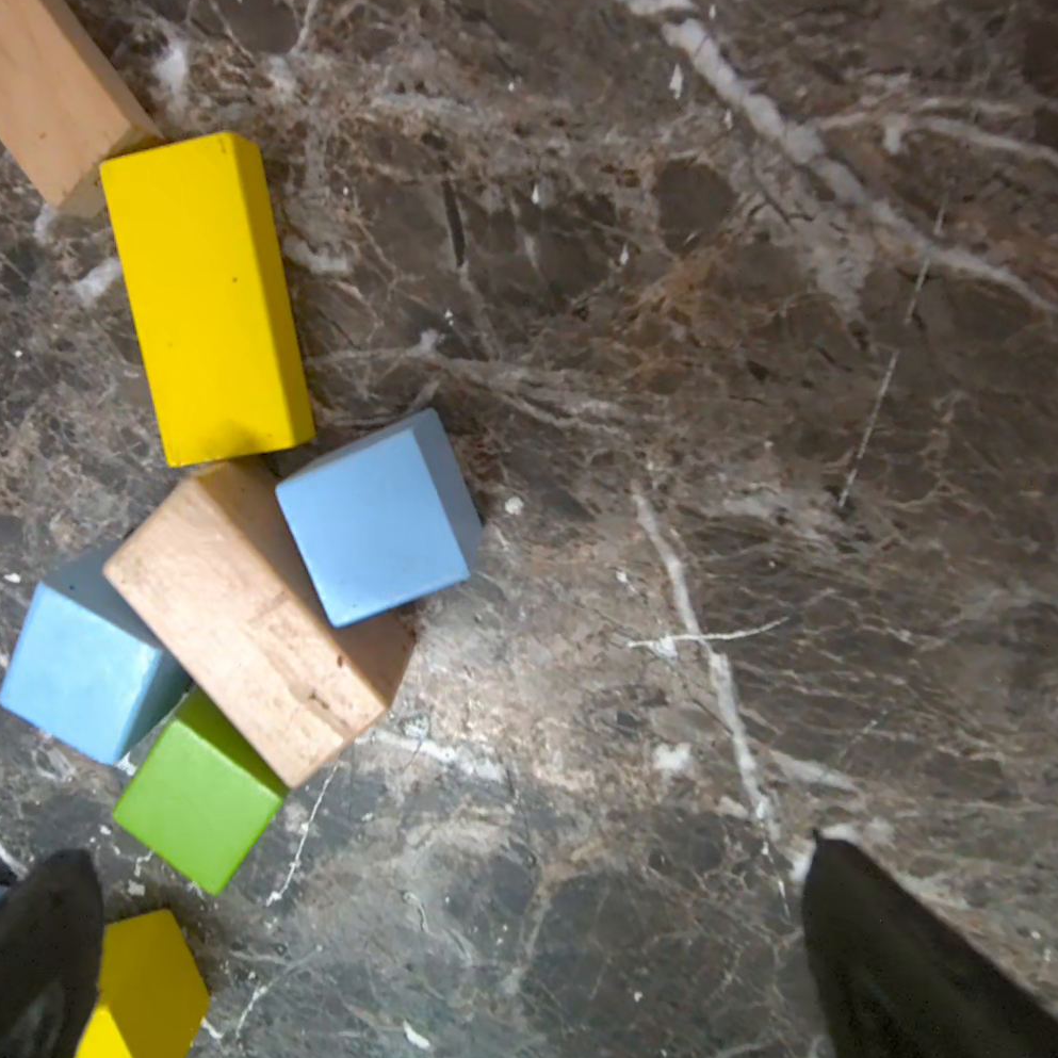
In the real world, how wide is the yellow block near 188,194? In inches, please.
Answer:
Approx. 1.3 inches
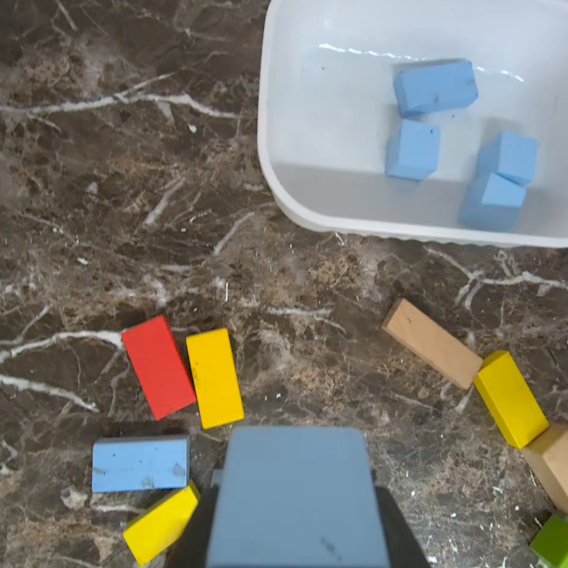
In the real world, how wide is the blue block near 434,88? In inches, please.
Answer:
Approx. 1.3 inches
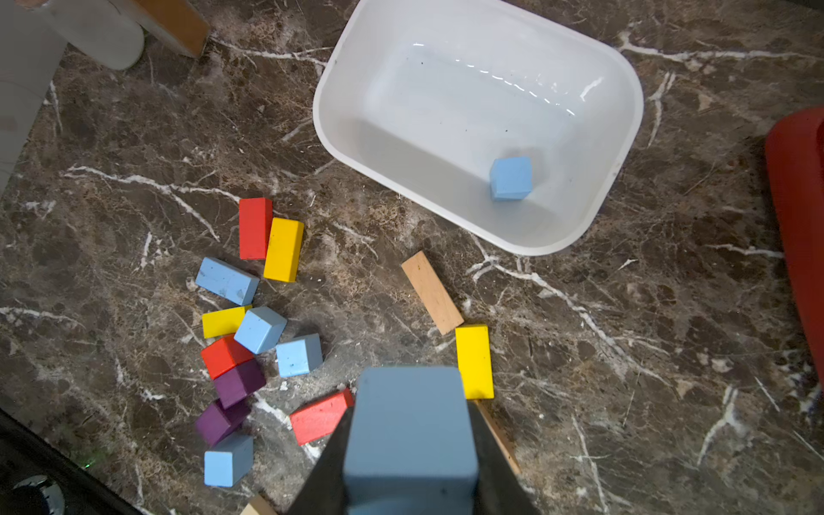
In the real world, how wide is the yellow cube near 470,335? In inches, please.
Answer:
Approx. 1.1 inches
